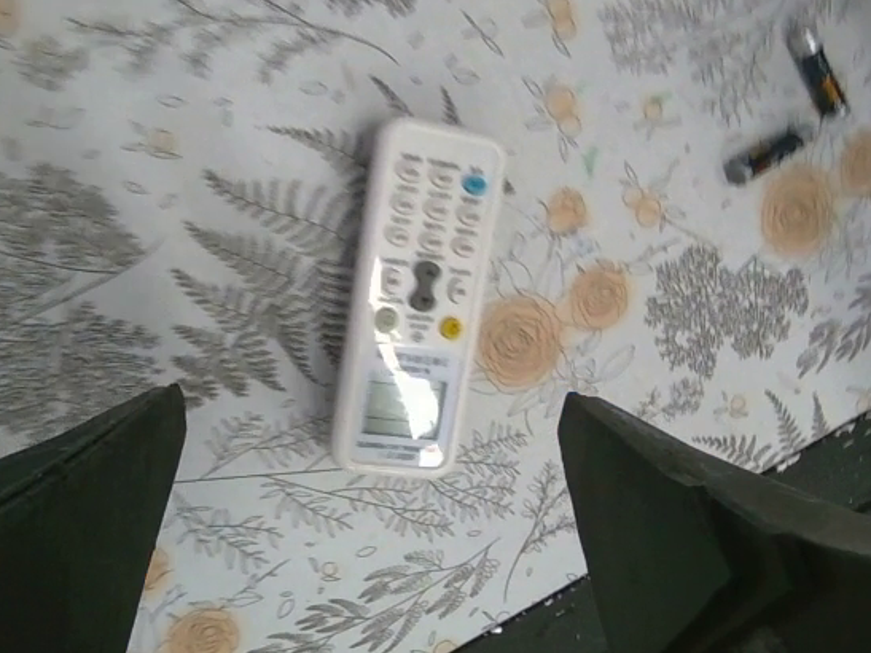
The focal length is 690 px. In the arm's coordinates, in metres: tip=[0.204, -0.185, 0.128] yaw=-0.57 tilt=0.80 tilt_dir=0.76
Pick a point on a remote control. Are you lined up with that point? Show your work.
Remote control: pixel (437, 168)
Where the gripper would land if lowered straight down: (297, 343)
Error right in the picture: about 0.047 m
Error up in the picture: about 0.064 m
Picture right, in the arm's axes = (cos(yaw), sin(yaw)) = (cos(-0.57), sin(-0.57)) = (0.842, -0.540)
Picture up, in the arm's axes = (-sin(yaw), cos(yaw)) = (0.540, 0.842)
Move = error right * picture right + error up * picture up = 0.047 * (0.842, -0.540) + 0.064 * (0.540, 0.842) = (0.074, 0.029) m
Target = tip + move = (0.204, -0.185) + (0.074, 0.029) = (0.278, -0.156) m
Distance to move = sqrt(0.074^2 + 0.029^2) = 0.079 m
Lined up (within 0.02 m)? 0.079 >= 0.02, so no
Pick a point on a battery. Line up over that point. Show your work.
Battery: pixel (803, 40)
Where the gripper would land if lowered straight down: (297, 343)
Error right in the picture: about 0.223 m
Error up in the picture: about 0.127 m
Picture right, in the arm's axes = (cos(yaw), sin(yaw)) = (cos(-0.57), sin(-0.57)) = (0.842, -0.540)
Picture up, in the arm's axes = (-sin(yaw), cos(yaw)) = (0.540, 0.842)
Move = error right * picture right + error up * picture up = 0.223 * (0.842, -0.540) + 0.127 * (0.540, 0.842) = (0.256, -0.013) m
Target = tip + move = (0.204, -0.185) + (0.256, -0.013) = (0.460, -0.198) m
Distance to move = sqrt(0.256^2 + (-0.013)^2) = 0.256 m
Already lined up (within 0.02 m)? 0.256 >= 0.02, so no
